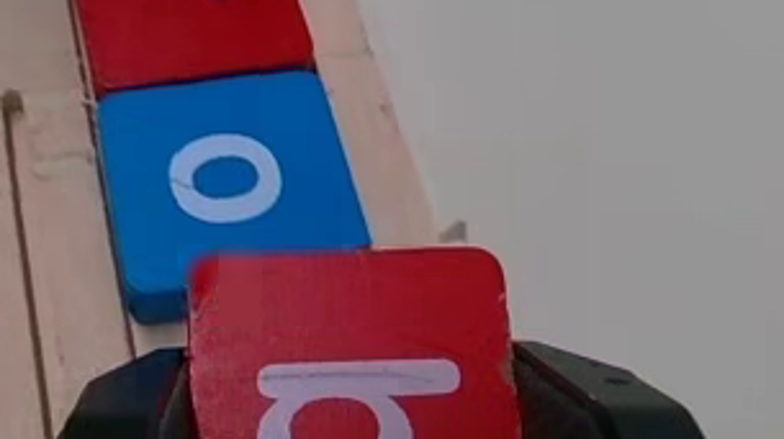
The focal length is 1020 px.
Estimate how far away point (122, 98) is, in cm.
14.0
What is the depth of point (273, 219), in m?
0.132
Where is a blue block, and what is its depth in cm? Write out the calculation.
Location: (235, 163)
Edges: (112, 212), (347, 170)
Size in pixels = √((347 − 112)² + (212 − 170)²) = 239 px
Actual size ≈ 3.2 cm
Depth = focal length × actual size ÷ size in pixels = 1020 × 3.2 ÷ 239 = 13.7 cm
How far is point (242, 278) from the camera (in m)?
0.101
